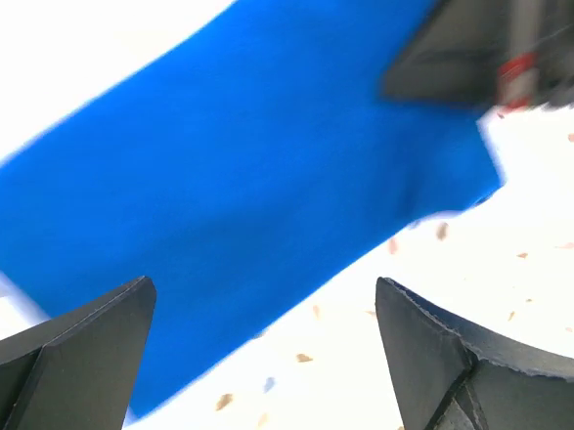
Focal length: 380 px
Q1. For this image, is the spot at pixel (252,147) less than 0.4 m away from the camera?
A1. Yes.

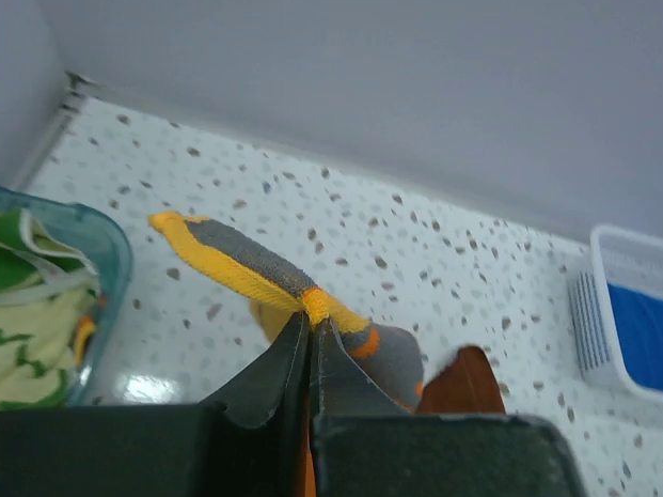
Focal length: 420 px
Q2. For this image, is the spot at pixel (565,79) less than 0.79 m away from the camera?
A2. Yes.

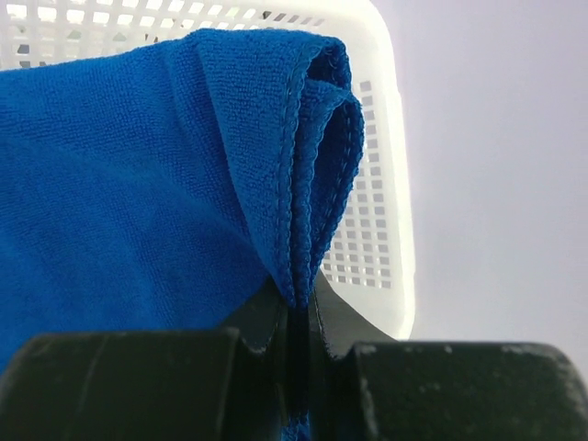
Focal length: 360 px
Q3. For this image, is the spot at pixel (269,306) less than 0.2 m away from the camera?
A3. Yes.

